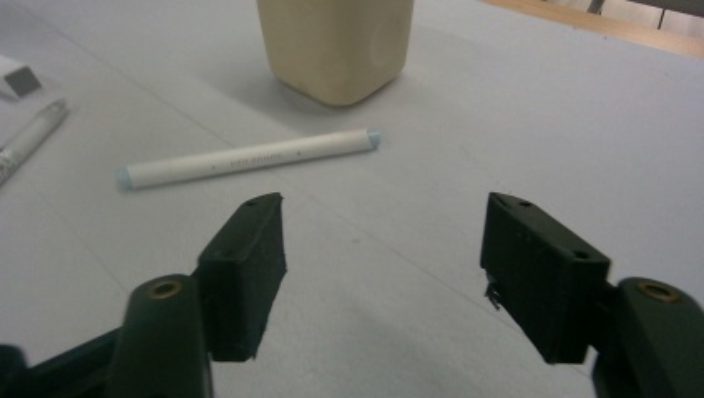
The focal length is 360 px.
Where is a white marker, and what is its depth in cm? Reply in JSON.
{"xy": [161, 171], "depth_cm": 19.9}
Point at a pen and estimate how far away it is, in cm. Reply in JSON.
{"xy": [19, 148], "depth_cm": 21.3}
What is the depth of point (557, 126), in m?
0.235
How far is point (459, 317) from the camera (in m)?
0.152
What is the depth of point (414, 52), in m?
0.297
